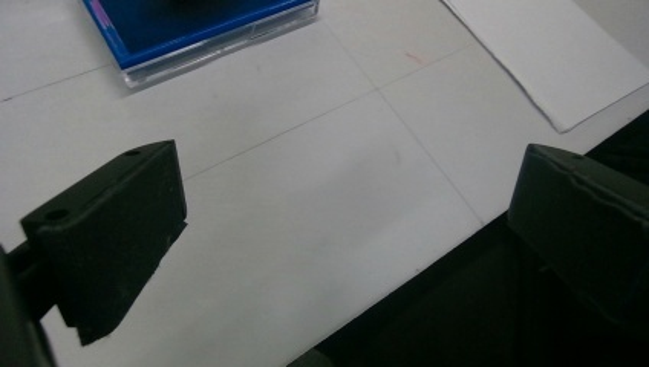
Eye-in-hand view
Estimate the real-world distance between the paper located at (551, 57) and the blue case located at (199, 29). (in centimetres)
25.3 cm.
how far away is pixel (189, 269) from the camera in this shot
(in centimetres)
16.1 cm.
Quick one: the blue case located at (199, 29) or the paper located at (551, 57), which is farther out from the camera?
The paper.
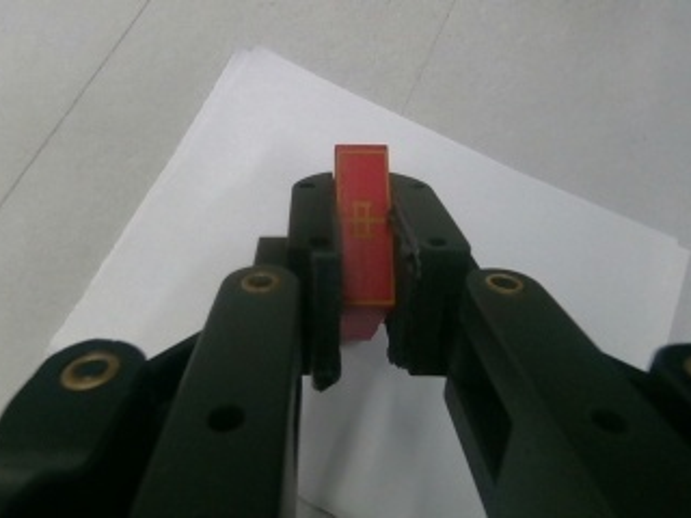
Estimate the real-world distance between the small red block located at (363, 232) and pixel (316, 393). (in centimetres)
4.6 cm.
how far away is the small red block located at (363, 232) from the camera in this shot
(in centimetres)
10.2 cm.
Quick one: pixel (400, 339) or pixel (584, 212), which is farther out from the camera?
Pixel (584, 212).
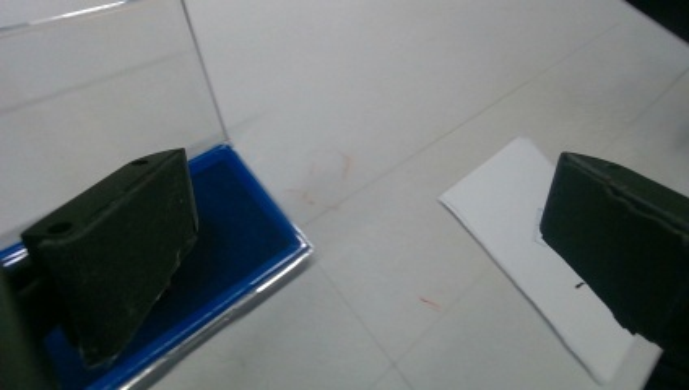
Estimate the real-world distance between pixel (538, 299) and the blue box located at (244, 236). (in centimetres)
18.7 cm.
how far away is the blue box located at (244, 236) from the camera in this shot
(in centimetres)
18.8 cm.
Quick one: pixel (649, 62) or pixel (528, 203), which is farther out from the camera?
Pixel (649, 62).
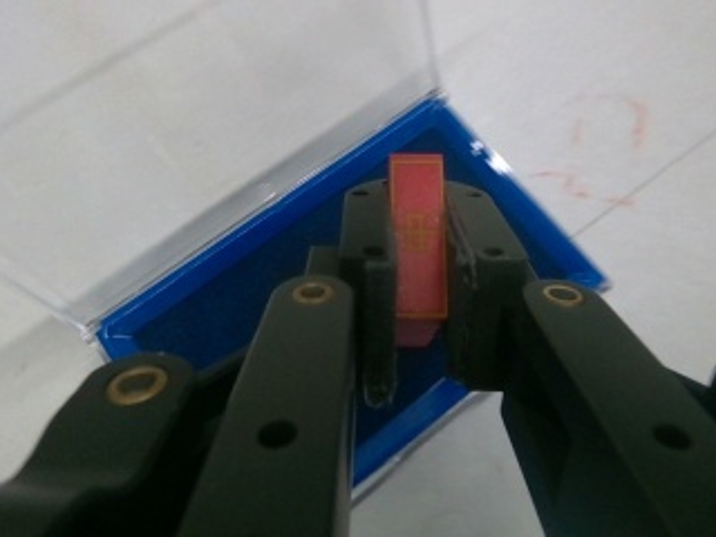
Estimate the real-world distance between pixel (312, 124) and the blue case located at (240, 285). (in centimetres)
6.9 cm.
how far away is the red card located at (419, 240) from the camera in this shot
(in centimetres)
10.3 cm.
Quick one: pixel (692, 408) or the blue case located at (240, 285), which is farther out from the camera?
The blue case located at (240, 285).
